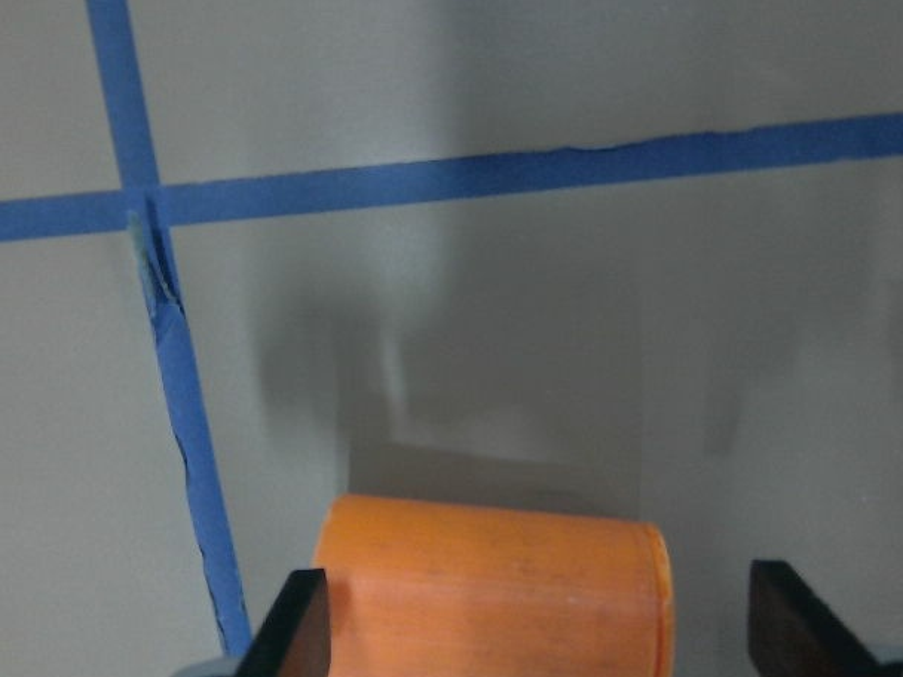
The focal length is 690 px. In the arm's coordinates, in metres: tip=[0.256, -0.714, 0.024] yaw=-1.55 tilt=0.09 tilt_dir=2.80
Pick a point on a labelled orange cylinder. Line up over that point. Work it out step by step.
Labelled orange cylinder: pixel (453, 597)
Where the gripper would land: (532, 580)
Offset right in the image ≈ -0.018 m
Offset up in the image ≈ 0.001 m
Image right, in the arm's axes = (cos(yaw), sin(yaw)) = (cos(-1.55), sin(-1.55)) = (0.021, -1.000)
Image up, in the arm's axes = (-sin(yaw), cos(yaw)) = (1.000, 0.021)
Move = offset right × image right + offset up × image up = -0.018 × (0.021, -1.000) + 0.001 × (1.000, 0.021) = (0.001, 0.018) m
New position = tip + move = (0.256, -0.714) + (0.001, 0.018) = (0.257, -0.696) m
Length of the move = √(0.001² + 0.018²) = 0.018 m
Lined up to begin with (within 0.02 m)? 0.018 < 0.02, so yes
